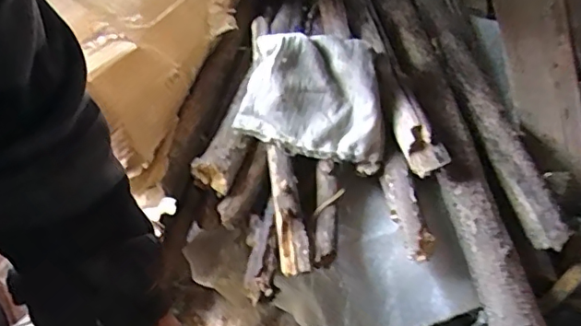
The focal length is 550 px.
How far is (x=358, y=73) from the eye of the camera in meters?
0.64

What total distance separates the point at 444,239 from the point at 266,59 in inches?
11.70

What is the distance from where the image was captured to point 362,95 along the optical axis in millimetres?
642

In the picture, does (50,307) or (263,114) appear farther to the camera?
(263,114)

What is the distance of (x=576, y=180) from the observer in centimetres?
70.1

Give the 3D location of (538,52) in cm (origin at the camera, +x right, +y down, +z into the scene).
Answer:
(29.0, -12.9, 63.9)

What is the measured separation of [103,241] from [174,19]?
40.7 centimetres

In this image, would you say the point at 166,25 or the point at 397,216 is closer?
the point at 397,216

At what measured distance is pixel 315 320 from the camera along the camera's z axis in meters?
0.66

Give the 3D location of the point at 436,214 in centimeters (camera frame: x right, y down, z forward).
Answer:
(17.4, 6.1, 65.0)

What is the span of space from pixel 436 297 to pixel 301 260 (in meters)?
0.16

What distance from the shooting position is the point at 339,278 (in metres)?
0.61

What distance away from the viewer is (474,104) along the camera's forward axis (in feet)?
2.31

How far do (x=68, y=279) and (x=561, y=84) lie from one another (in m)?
0.57

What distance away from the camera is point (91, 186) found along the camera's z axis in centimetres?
39.8

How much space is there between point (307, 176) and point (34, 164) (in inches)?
13.33

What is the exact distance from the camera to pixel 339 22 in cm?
73.7

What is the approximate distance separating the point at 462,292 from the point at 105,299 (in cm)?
39.3

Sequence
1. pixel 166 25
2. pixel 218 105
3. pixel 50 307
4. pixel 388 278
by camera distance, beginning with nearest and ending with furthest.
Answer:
pixel 50 307
pixel 388 278
pixel 166 25
pixel 218 105

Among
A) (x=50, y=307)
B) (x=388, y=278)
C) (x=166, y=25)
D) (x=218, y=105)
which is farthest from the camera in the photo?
(x=218, y=105)

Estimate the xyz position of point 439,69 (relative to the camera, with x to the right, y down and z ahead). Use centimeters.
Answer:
(19.9, -12.5, 72.9)

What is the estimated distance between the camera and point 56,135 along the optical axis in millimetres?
380
